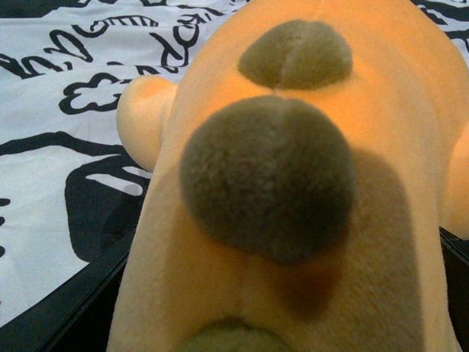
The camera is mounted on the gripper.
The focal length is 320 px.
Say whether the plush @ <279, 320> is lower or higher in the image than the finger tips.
Lower.
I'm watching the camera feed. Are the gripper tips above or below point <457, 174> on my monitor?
Below.
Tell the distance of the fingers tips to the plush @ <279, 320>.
4.3 cm.
